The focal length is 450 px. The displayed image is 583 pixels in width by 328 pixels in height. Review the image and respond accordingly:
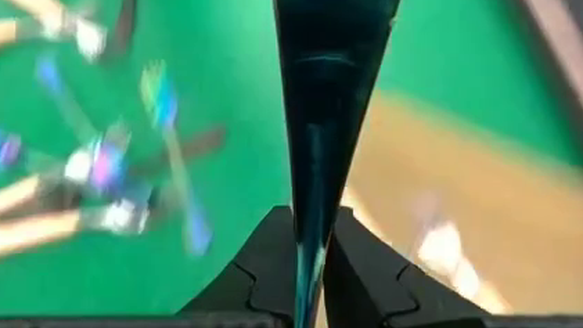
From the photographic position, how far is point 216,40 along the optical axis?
457 mm

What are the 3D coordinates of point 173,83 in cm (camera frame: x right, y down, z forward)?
(-11.7, -8.0, 43.7)

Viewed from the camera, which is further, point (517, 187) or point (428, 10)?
point (428, 10)

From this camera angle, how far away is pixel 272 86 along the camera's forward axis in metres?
0.434

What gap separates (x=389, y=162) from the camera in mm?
402

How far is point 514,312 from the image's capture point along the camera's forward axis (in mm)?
352

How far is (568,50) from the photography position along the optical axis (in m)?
0.426

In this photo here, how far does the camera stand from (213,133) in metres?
0.415

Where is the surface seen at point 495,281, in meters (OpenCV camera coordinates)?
(0.158, 0.091, 0.361)

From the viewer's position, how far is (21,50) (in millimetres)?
456

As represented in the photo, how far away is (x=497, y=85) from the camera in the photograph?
431 mm

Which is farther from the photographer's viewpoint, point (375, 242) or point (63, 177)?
point (63, 177)

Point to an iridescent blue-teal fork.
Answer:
(331, 51)

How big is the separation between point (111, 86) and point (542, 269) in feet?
1.361

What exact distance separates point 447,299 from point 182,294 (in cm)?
32.6

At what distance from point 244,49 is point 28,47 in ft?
0.765

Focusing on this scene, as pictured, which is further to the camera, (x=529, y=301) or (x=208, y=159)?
(x=208, y=159)

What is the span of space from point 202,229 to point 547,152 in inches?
12.07
